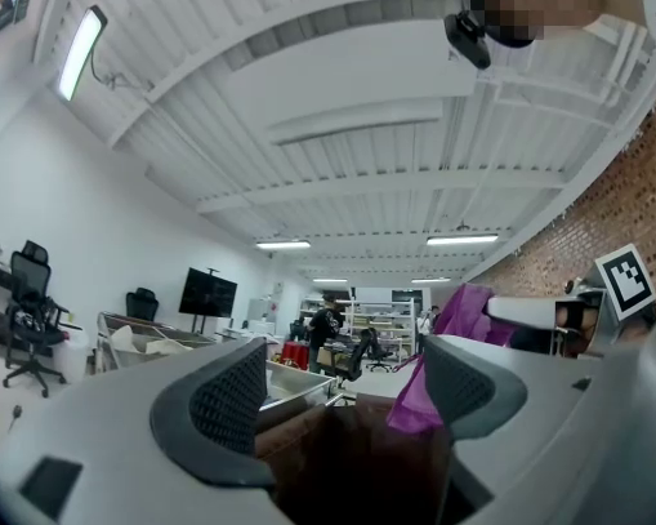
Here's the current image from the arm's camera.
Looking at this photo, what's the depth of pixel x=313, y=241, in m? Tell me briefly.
Around 4.46 m.
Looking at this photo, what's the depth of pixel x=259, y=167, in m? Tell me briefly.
Around 2.25 m.
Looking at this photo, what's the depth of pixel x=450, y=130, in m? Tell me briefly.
Around 1.38 m.
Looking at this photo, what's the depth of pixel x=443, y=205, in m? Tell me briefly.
Around 2.57 m.
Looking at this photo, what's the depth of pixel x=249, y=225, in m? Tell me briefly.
Around 3.95 m.
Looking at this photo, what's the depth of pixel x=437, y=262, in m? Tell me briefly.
Around 4.67 m.
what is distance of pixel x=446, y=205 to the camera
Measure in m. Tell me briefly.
Depth: 2.55 m.
